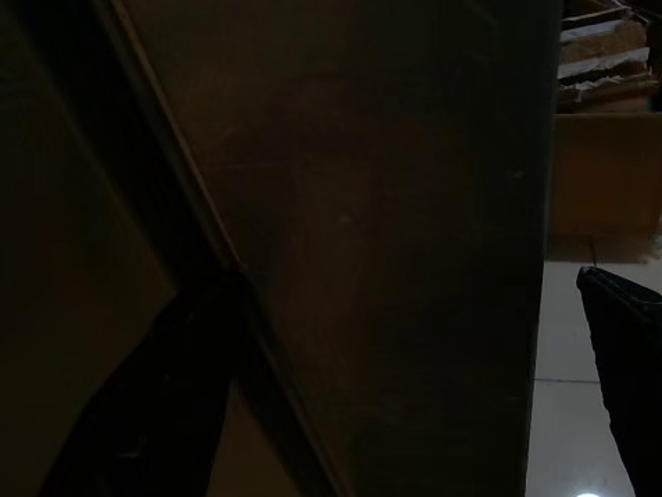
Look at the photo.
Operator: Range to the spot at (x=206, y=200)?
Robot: 9.3 centimeters
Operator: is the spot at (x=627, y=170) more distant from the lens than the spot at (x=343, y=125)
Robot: Yes
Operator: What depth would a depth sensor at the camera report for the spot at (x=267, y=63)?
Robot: 7.5 centimeters
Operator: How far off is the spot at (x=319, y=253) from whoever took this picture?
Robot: 9.8 centimeters
